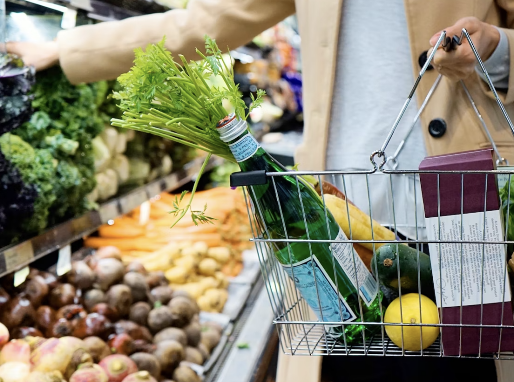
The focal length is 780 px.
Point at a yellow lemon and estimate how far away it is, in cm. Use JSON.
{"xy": [412, 318], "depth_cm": 84.2}
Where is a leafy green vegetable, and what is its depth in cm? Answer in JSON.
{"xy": [180, 101], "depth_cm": 81.5}
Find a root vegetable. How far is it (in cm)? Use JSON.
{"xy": [51, 356], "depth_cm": 123.8}
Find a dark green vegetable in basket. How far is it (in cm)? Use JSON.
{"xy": [406, 269], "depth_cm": 86.3}
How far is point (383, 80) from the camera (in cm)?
125.2
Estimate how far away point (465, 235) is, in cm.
81.1
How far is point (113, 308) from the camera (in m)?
1.496
